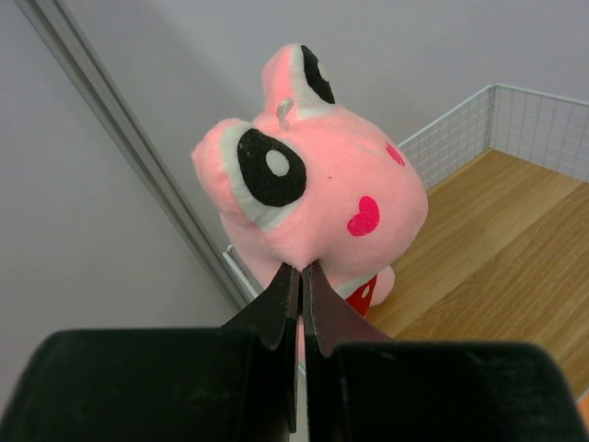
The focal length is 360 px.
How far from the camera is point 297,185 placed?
0.13 meters

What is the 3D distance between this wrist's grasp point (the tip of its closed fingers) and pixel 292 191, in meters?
0.04

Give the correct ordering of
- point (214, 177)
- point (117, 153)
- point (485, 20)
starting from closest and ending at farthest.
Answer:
point (214, 177) → point (485, 20) → point (117, 153)

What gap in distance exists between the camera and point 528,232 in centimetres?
29.3

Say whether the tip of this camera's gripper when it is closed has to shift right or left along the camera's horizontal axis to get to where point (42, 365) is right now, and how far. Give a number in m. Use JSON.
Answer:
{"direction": "left", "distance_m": 0.025}

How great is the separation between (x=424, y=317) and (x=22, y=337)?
0.51 metres

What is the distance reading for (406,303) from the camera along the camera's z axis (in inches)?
10.88

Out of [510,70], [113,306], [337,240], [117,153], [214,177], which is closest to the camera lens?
[214,177]

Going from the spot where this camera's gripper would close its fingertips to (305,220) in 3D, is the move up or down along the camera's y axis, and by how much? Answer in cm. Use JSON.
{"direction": "up", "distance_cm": 2.0}

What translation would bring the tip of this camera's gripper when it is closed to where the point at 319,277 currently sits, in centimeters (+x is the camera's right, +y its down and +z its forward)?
(0.6, -0.1, -3.2)

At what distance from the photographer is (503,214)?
0.31m

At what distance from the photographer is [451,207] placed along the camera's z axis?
0.34 m

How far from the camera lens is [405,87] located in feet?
1.50

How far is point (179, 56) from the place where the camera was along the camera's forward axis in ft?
1.41

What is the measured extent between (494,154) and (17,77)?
0.51 metres

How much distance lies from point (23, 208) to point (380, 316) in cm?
43.7

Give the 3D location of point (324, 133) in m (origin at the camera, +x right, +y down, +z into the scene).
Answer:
(0.010, -0.035, 0.143)

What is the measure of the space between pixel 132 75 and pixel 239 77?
0.13 meters

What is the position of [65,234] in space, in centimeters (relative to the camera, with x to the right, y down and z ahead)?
(-31.0, 1.7, 47.3)

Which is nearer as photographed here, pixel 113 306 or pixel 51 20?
pixel 51 20

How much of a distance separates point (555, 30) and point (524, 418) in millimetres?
530

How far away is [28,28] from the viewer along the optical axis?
37.7cm

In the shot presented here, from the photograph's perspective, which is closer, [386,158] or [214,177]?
[214,177]

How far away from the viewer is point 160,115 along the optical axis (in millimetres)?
478

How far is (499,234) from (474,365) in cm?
30.9

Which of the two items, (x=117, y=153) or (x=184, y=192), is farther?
(x=184, y=192)

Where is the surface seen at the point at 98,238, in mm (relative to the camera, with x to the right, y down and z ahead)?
(-282, 23, 502)
